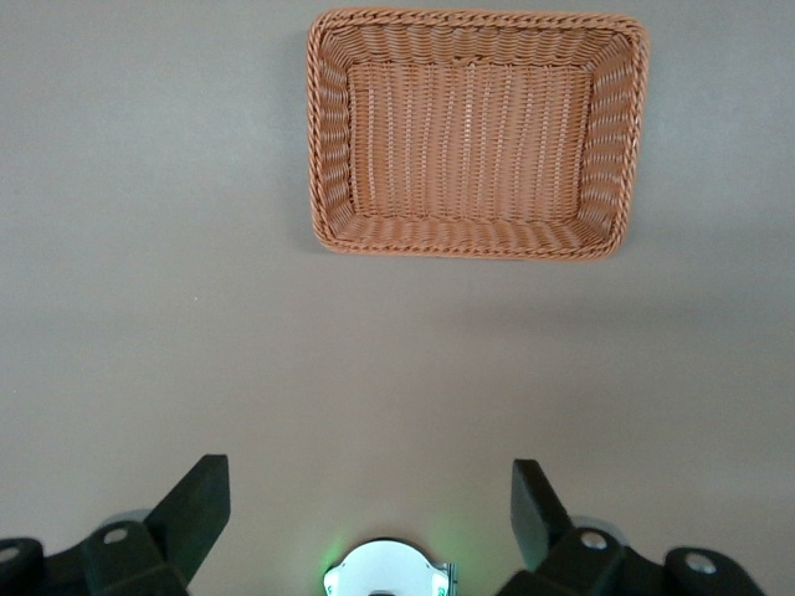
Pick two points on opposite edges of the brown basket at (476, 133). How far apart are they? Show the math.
True size ≈ 34.1 cm
Edge pixels: (309, 129), (638, 138)
Apparent size = √((638 − 309)² + (138 − 129)²) = 329 px
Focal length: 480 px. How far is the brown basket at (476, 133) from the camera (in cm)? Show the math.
Depth = focal length × true size / apparent size = 480 × 34.1 / 329 = 49.8 cm
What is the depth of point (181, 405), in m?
0.655
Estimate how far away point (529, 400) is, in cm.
64.5
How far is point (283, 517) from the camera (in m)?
0.700
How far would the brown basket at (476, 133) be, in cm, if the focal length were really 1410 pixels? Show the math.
Depth = focal length × true size / apparent size = 1410 × 34.1 / 329 = 146.1 cm
